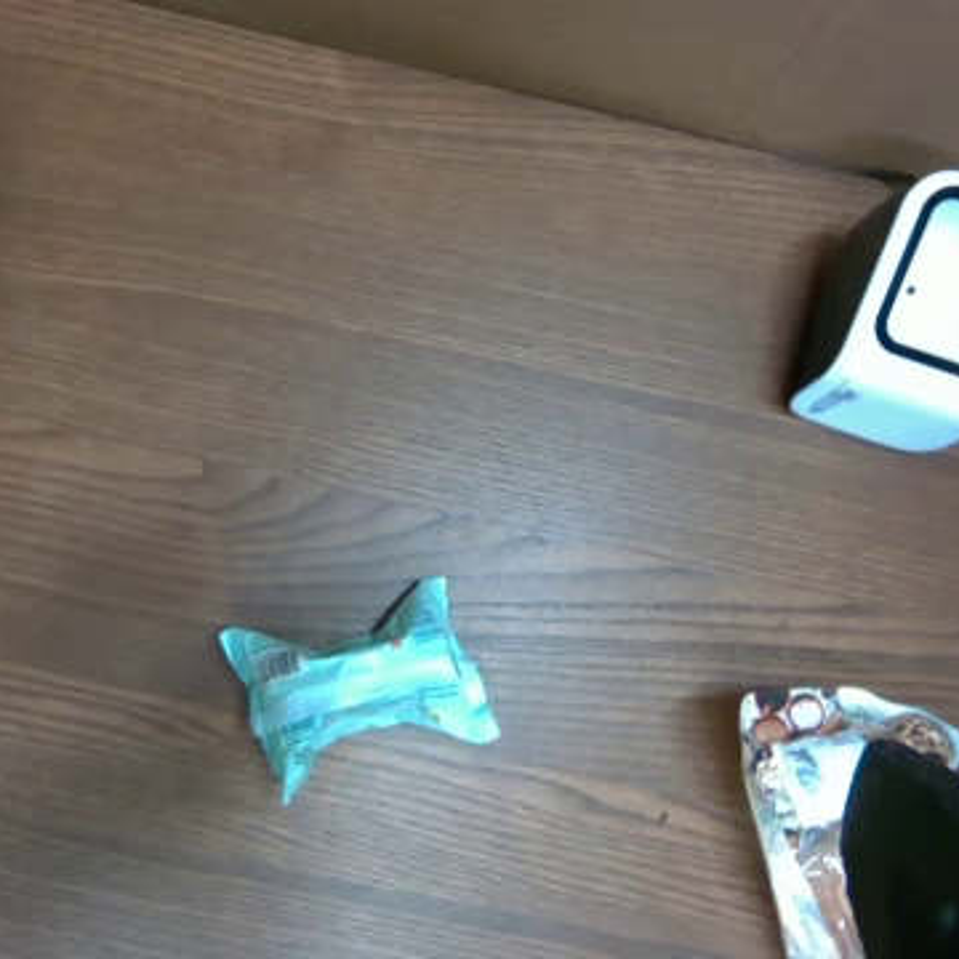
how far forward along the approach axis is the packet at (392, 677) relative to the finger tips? 25.4 centimetres
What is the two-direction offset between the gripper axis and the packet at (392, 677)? right by 0.7 centimetres, down by 18.9 centimetres
